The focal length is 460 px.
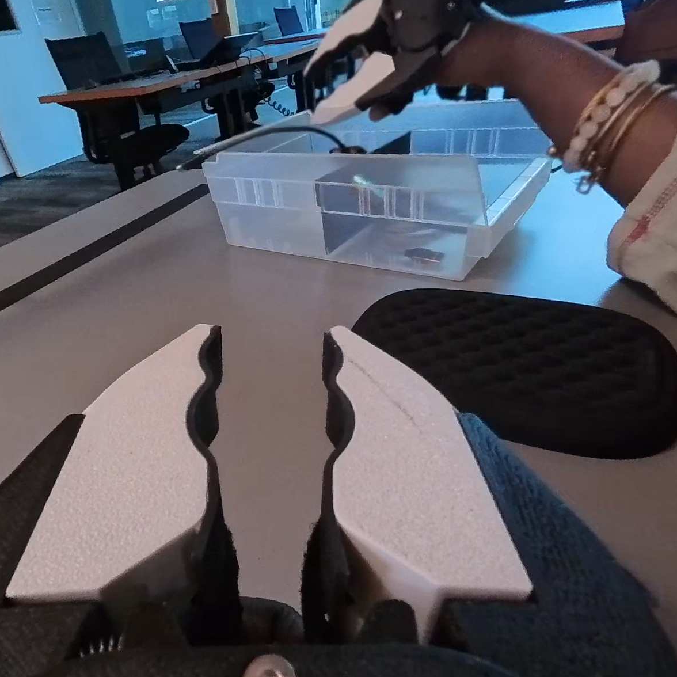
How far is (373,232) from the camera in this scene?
0.420 m

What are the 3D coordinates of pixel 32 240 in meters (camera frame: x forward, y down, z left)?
(0.600, -0.135, 0.429)

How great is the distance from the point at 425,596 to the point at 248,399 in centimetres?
24.0

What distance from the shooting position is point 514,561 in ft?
0.224

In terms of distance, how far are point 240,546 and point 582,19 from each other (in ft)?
6.916

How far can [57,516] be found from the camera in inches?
2.56

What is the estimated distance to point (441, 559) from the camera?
67 mm

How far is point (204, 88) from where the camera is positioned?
2.519m

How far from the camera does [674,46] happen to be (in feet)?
5.609

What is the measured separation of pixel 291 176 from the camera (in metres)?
0.424

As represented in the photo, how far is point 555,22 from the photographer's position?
182.4cm

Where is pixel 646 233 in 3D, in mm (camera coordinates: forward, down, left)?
(338, -65, -195)

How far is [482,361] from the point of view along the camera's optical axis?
28.4 cm

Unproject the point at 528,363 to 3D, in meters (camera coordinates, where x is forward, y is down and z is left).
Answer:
(0.280, 0.016, -0.104)
